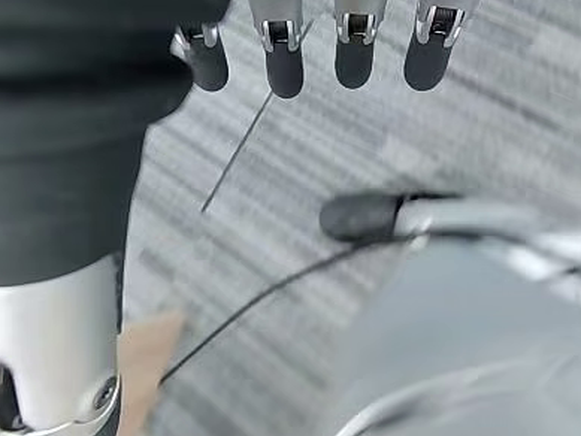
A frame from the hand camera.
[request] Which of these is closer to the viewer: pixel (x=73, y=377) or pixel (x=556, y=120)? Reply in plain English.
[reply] Between pixel (x=73, y=377) and pixel (x=556, y=120), the one closer to the camera is pixel (x=73, y=377).
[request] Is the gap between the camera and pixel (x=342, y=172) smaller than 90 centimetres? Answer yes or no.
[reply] yes
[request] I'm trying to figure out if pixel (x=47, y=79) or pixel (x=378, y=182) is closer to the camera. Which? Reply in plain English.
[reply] When pixel (x=47, y=79) and pixel (x=378, y=182) are compared by distance to the camera, the closer is pixel (x=47, y=79).
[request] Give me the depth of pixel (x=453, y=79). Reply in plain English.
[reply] Relative to the camera, pixel (x=453, y=79) sits at a depth of 60.5 centimetres.
